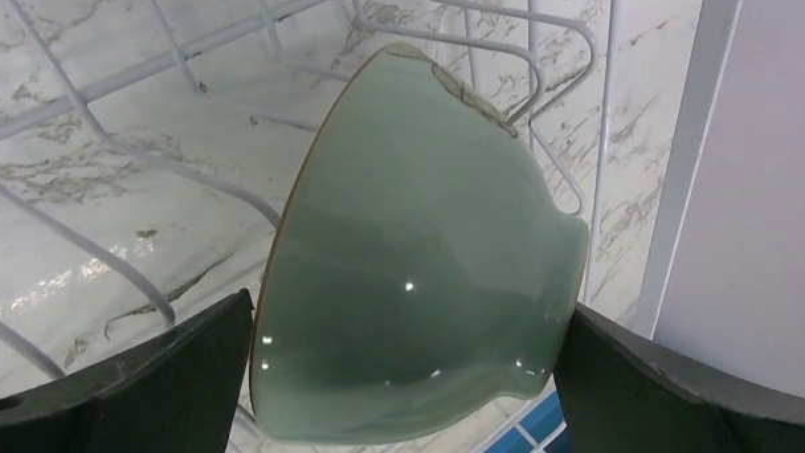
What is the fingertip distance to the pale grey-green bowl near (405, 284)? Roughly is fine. Approximately 0.04 m.
